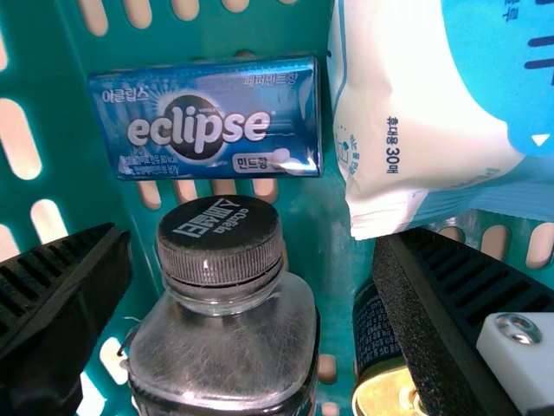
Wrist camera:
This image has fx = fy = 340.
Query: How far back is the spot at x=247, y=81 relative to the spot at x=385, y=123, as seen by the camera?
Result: 0.9 inches
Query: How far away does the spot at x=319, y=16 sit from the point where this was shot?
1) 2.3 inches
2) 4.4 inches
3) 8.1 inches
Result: 2
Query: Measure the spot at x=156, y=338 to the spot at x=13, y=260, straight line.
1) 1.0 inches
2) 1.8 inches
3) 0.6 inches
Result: 2
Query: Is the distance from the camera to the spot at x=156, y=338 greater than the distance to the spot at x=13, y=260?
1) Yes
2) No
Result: 1
